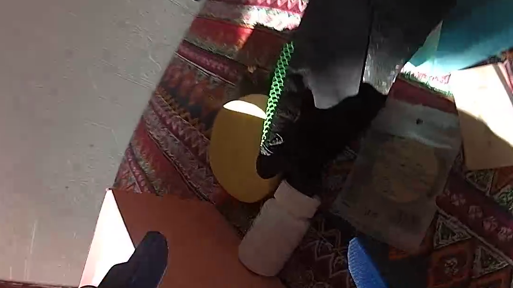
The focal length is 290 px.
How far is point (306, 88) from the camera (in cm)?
20.8
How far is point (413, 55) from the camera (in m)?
0.181
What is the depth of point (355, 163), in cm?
22.3
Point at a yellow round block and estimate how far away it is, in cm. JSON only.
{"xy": [239, 123], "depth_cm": 23.7}
